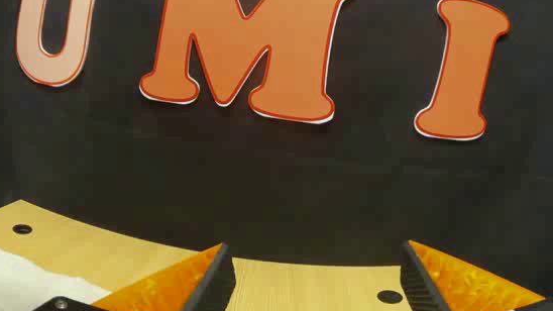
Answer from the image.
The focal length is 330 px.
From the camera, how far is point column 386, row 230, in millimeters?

678 mm

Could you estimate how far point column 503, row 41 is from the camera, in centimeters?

53.9 cm

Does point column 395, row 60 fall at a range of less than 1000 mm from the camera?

yes

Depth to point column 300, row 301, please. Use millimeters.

548 mm

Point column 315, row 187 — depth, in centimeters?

63.7 cm

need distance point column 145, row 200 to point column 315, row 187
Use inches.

13.9 in

